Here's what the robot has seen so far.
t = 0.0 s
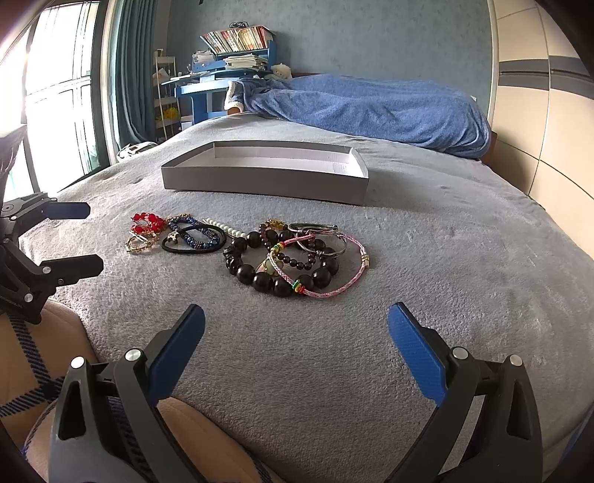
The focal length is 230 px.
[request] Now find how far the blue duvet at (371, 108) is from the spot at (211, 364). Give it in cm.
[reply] 114 cm
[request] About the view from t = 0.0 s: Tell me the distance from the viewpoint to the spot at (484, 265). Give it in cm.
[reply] 18 cm
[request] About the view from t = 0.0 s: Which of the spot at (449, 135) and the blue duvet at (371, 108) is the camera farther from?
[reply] the blue duvet at (371, 108)
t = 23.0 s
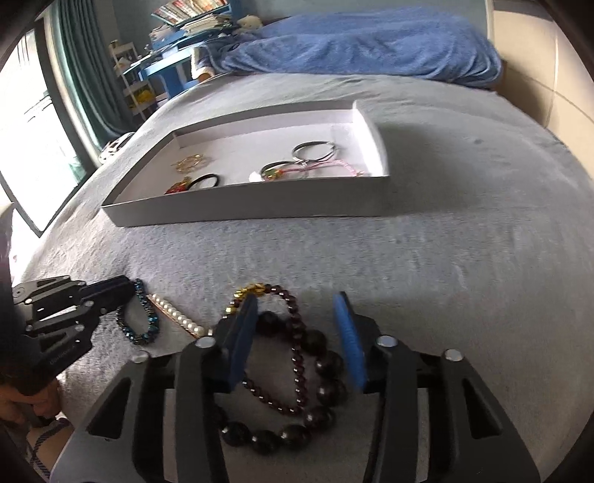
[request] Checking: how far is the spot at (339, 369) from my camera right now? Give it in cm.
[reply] 10 cm
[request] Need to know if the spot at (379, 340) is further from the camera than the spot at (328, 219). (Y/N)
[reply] N
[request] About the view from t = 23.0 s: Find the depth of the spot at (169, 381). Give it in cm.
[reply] 6 cm
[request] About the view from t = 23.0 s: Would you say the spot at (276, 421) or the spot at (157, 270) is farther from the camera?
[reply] the spot at (157, 270)
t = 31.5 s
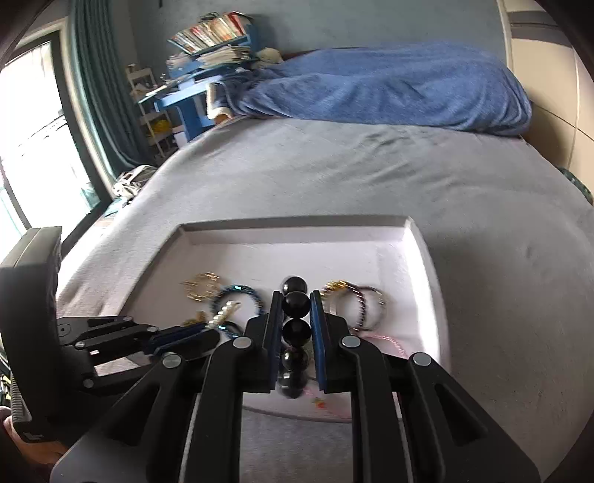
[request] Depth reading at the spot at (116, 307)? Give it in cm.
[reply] 24 cm
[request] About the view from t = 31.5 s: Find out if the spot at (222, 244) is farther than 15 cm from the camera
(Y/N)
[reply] Y
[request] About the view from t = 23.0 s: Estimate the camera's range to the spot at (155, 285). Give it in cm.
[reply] 15 cm
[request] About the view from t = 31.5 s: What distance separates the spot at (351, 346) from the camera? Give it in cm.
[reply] 7 cm
